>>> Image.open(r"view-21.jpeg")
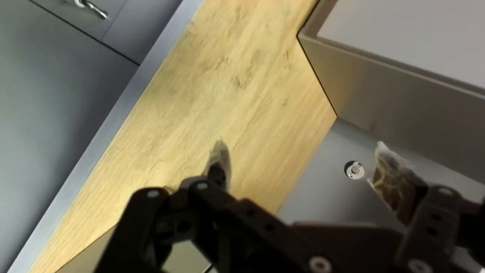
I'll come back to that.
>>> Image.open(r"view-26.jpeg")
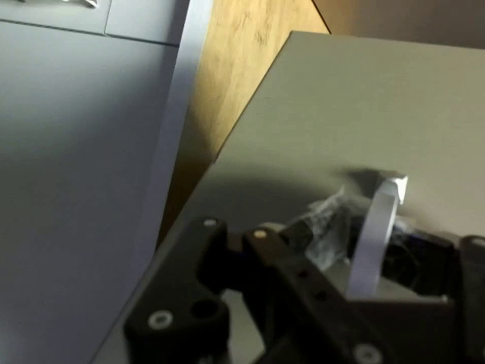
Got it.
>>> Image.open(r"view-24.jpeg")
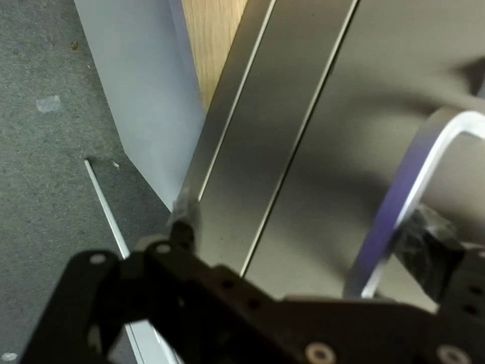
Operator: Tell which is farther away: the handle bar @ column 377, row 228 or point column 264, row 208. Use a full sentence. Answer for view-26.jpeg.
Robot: As for the handle bar @ column 377, row 228 and point column 264, row 208, the farther away is point column 264, row 208.
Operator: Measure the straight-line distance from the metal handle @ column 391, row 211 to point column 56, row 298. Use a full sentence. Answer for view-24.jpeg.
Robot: The 3D distance between the metal handle @ column 391, row 211 and point column 56, row 298 comes to 4.6 inches.
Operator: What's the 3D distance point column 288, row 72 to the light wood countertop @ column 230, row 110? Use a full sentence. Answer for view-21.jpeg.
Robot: The vector from point column 288, row 72 to the light wood countertop @ column 230, row 110 has a length of 5.2 inches.
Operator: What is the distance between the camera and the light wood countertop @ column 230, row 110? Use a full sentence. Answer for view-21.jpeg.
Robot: In camera coordinates, the light wood countertop @ column 230, row 110 has a depth of 14.7 inches.
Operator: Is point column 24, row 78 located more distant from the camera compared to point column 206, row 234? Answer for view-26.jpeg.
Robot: yep
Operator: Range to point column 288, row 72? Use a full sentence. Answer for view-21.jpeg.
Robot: Seen from the camera, point column 288, row 72 lies at a depth of 17.5 inches.
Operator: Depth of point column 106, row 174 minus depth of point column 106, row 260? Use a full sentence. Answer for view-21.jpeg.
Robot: Depth-wise, point column 106, row 174 exceeds point column 106, row 260 by 7.6 inches.
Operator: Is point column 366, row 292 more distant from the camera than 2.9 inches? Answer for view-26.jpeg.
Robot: yep
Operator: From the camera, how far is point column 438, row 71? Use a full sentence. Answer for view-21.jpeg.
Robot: The photo places point column 438, row 71 at a depth of 12.6 inches.
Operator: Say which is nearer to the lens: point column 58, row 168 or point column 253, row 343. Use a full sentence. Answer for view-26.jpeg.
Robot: Comparing point column 58, row 168 and point column 253, row 343, the smaller distance from the camera belongs to point column 253, row 343.
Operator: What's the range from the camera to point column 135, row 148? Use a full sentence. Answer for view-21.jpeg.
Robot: The range from the camera to point column 135, row 148 is 11.1 inches.
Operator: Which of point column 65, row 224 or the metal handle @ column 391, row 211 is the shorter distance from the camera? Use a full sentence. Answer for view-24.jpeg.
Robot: Of the two, point column 65, row 224 and the metal handle @ column 391, row 211, the one nearest the camera is the metal handle @ column 391, row 211.
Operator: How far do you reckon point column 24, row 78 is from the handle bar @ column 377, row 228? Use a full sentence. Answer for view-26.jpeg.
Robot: Between point column 24, row 78 and the handle bar @ column 377, row 228, the distance is 18.4 inches.
